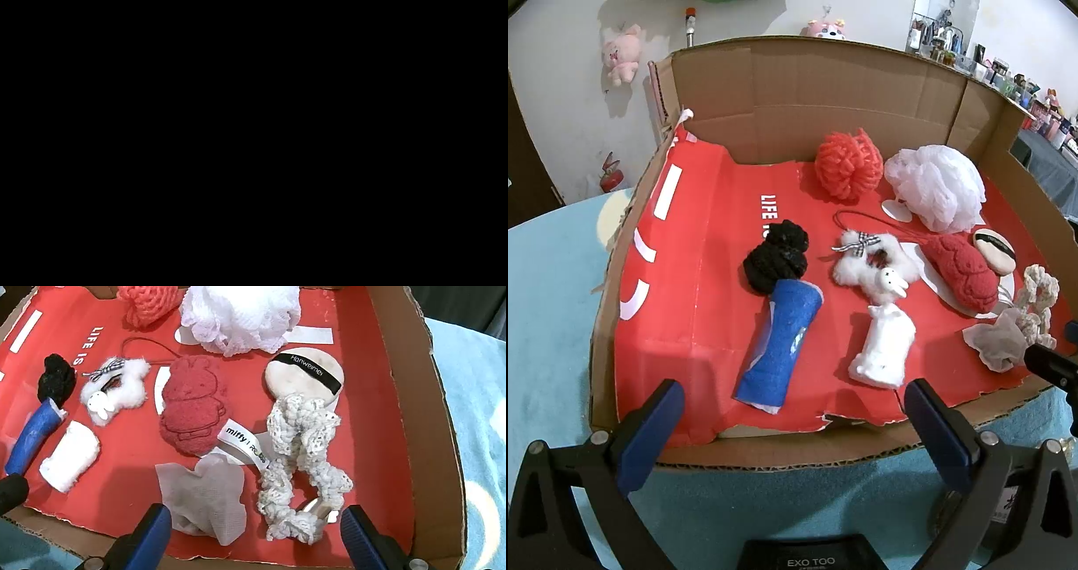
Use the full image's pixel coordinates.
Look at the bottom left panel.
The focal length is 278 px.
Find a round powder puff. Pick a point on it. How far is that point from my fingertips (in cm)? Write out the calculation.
Where the fingertips would meet: at (256, 511), depth ~ 12.9 cm
Round powder puff: at (303, 374), depth ~ 18.2 cm
Ahead = object depth - fingertip depth = 18.2 - 12.9 = 5.3 cm
Right of the fingertips ~ 3.2 cm
Down from the fingertips ~ -7.8 cm
Distance = sqrt(ahead**2 + right**2 + down**2) = sqrt(5.3**2 + 3.2**2 + (-7.8)**2) = 10.0 cm
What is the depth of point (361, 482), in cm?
15.4
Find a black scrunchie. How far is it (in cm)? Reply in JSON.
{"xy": [54, 378], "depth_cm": 18.2}
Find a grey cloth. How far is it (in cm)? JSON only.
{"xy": [207, 495], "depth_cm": 13.6}
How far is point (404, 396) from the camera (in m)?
0.138
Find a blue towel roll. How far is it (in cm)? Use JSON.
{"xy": [31, 437], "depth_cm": 16.8}
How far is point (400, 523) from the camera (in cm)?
12.5
